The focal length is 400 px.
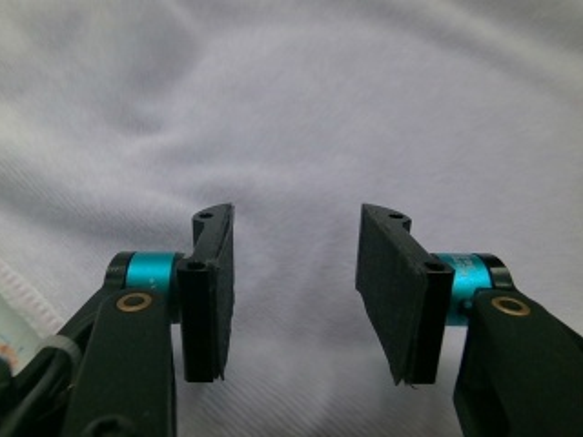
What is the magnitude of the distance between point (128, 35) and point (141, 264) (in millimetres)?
124

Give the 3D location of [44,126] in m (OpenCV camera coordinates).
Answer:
(-0.092, -0.034, 0.139)

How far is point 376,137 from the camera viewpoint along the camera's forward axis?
151mm

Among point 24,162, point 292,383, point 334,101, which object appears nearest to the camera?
point 292,383

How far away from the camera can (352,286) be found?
124 mm

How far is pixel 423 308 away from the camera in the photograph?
2.90 inches

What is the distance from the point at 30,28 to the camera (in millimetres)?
152

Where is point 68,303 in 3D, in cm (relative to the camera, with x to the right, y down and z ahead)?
(-6.6, 2.5, 11.2)

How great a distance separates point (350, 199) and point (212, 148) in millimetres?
53

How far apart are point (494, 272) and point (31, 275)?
0.12 meters

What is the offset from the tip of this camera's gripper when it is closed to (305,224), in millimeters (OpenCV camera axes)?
(4, -5, 18)

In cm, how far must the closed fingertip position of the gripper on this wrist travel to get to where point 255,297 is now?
2.1

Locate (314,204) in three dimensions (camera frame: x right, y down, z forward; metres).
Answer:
(0.007, -0.005, 0.136)

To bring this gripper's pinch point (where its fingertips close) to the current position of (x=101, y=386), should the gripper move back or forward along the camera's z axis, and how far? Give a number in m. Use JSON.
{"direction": "back", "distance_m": 0.064}

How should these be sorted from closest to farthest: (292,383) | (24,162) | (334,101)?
1. (292,383)
2. (24,162)
3. (334,101)

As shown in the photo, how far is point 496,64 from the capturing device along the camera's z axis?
175 millimetres

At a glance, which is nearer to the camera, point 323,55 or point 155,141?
point 155,141

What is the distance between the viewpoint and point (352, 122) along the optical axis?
153 mm

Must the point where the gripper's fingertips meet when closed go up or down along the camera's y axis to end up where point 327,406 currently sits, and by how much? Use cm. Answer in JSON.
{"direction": "down", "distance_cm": 4.4}

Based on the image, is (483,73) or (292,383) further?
(483,73)

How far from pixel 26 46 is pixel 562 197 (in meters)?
0.21

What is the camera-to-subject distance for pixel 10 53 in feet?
0.49

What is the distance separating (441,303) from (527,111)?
12.5 cm

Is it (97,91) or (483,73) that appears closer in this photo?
(97,91)

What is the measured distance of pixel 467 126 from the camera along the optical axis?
0.516ft

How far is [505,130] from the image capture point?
0.16 m

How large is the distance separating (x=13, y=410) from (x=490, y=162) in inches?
6.14
